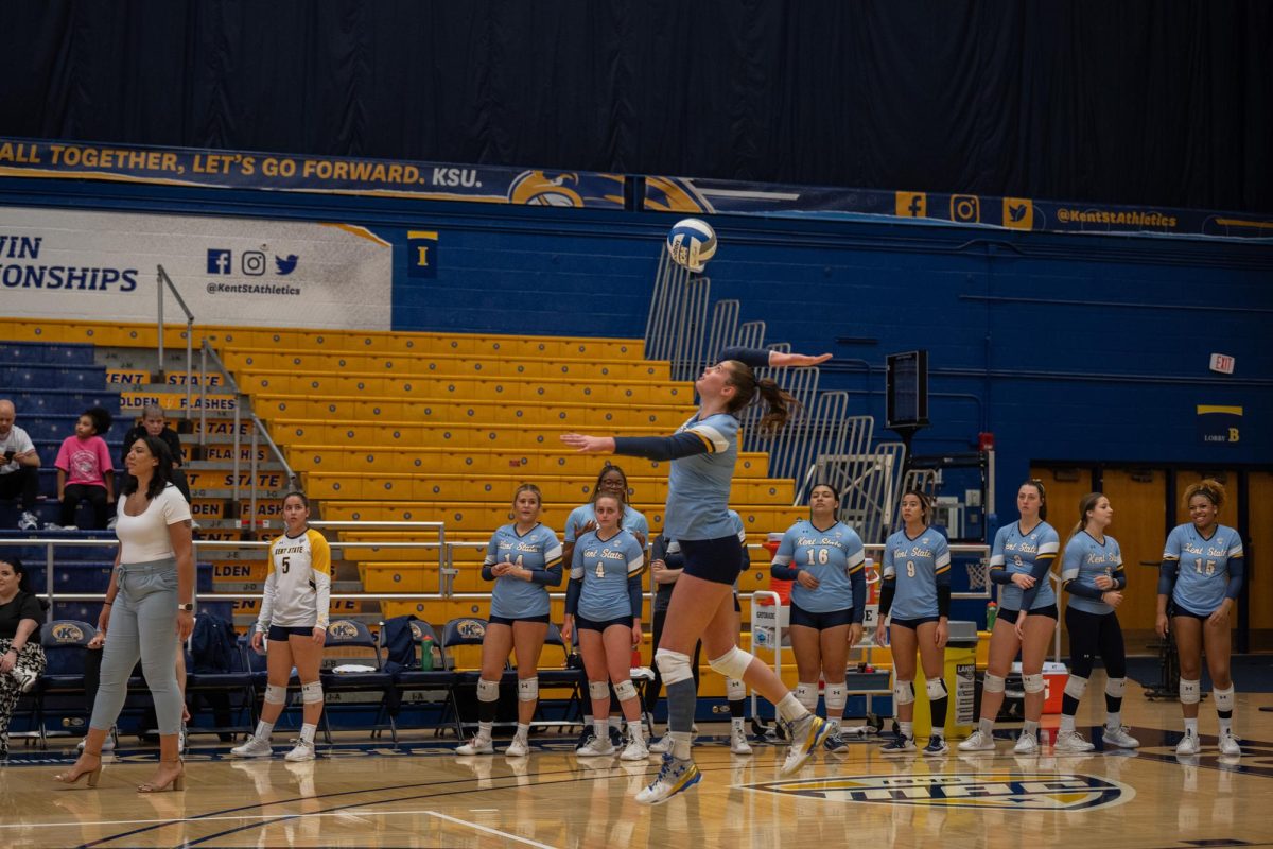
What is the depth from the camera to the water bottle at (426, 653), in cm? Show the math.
Opposite edges: (427, 635), (427, 671)
Physical span across the line of sight ~ 26.9 cm
Apparent span = 671 - 635 = 36 px
Focal length ~ 1550 px
Depth = focal length * physical span / apparent span = 1550 * 26.9 / 36 = 1158.2 cm
